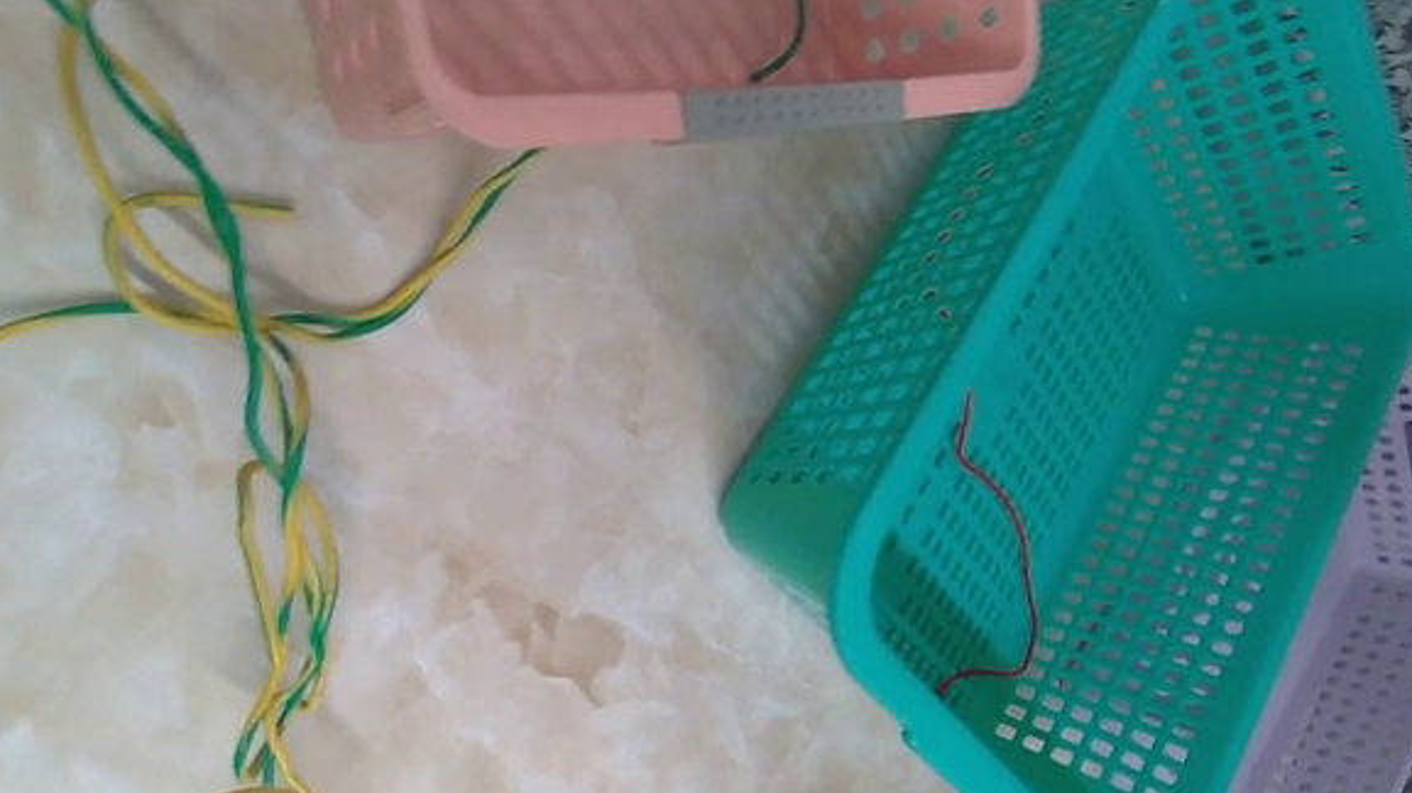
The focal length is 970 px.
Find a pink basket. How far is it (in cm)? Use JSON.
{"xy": [512, 20], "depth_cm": 28.3}
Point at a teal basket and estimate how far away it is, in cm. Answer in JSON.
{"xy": [1158, 263], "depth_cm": 50.3}
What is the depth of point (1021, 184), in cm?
31.8
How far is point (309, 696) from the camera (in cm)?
27.3
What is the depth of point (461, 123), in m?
0.20
